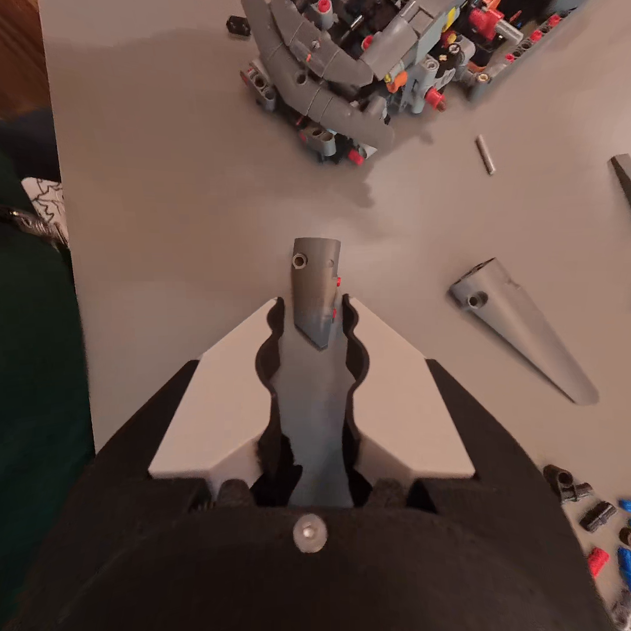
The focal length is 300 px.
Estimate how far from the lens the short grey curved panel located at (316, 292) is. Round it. 15 cm
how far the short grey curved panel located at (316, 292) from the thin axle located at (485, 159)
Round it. 13 cm
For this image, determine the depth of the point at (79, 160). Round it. 18 cm
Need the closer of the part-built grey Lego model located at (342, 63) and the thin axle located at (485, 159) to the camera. The part-built grey Lego model
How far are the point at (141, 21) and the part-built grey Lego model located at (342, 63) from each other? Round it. 16 cm
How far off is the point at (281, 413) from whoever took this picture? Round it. 15 cm
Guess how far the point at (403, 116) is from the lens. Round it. 18 cm
